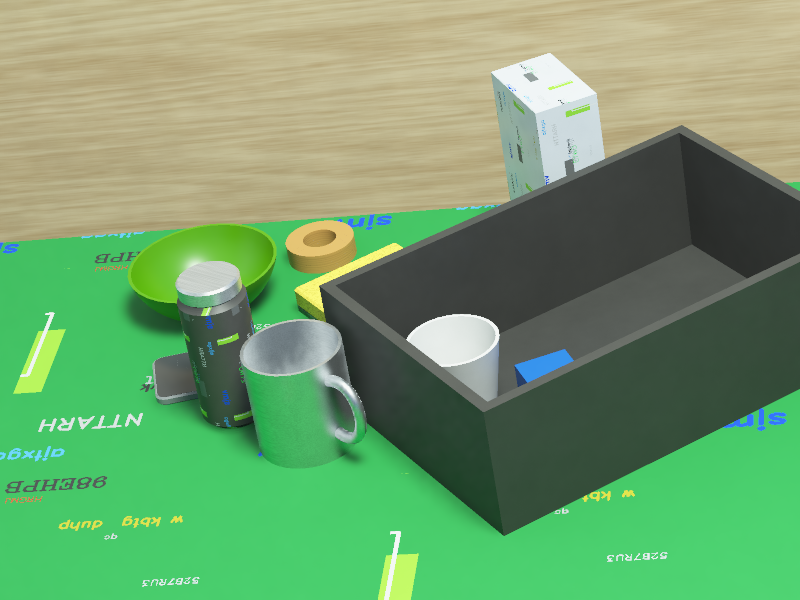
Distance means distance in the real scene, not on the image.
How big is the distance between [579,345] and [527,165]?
19.3 centimetres

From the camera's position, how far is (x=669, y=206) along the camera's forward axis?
2.490 meters

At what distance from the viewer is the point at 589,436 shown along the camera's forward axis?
2200mm

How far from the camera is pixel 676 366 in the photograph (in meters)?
2.220

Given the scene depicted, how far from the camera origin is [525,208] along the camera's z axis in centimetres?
240.3

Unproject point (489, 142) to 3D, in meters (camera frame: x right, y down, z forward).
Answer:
(0.097, -0.171, 3.001)

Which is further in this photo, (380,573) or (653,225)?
(653,225)

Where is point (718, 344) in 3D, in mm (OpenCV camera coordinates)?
(258, 36, 2235)

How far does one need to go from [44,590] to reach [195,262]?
1.556ft

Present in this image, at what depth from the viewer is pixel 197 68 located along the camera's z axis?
299.3 centimetres

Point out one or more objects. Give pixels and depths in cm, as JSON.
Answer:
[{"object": "jar", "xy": [217, 339], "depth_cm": 233.0}, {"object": "bowl", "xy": [199, 247], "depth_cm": 260.6}]

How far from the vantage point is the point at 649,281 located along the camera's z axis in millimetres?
2479

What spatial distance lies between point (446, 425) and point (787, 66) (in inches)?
34.23

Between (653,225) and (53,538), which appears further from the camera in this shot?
(653,225)

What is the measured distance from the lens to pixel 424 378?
2209mm

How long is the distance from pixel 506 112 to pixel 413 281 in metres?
0.226

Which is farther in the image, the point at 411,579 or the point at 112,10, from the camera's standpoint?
the point at 112,10

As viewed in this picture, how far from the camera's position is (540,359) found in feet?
7.591
